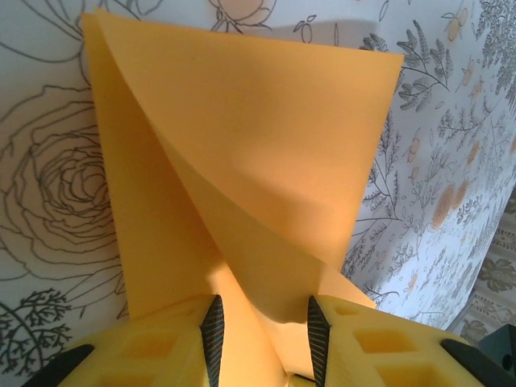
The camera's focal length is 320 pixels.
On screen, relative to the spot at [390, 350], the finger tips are higher.
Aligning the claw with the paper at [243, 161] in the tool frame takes 0.7 cm to the left and 4.3 cm up.
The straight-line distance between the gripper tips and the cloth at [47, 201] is 6.4 cm.
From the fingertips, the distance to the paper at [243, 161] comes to 4.4 cm.
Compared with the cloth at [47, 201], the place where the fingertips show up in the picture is lower.
